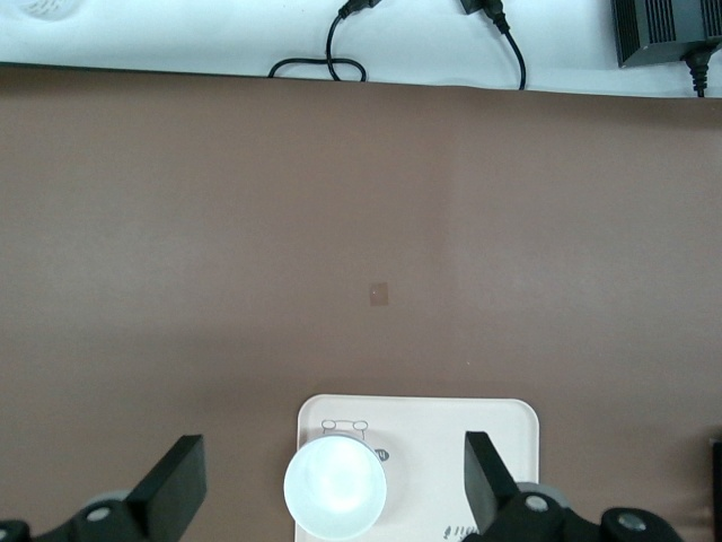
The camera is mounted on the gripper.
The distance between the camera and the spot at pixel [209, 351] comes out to 570 mm.
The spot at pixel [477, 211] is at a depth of 572 mm.
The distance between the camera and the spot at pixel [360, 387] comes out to 564 mm.
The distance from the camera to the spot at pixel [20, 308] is 577 mm.
